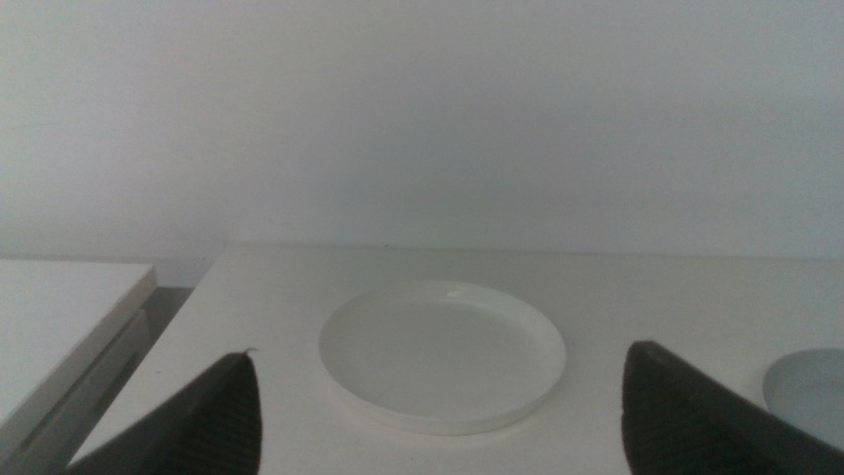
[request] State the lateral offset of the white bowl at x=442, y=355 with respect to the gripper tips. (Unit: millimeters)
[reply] Looks like 13 mm to the right.
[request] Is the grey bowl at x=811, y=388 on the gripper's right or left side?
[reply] Right.
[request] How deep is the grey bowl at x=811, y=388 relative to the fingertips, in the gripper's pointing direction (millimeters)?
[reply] Something like 272 mm.
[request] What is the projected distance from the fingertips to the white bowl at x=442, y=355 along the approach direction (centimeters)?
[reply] That'd be 31.0 cm.
